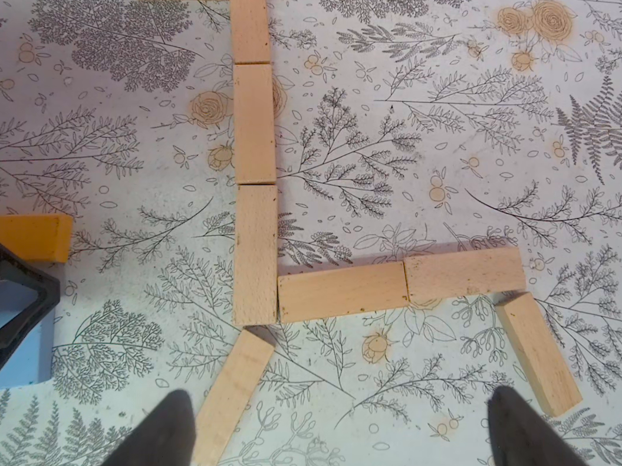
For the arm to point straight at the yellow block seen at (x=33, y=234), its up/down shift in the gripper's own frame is 5.2 cm down.
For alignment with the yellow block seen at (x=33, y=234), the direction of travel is left.
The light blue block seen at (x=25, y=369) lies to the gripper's left.
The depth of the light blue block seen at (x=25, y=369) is 24.0 cm.
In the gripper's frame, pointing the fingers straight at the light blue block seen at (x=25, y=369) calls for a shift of 19.1 cm left and 11.0 cm down.
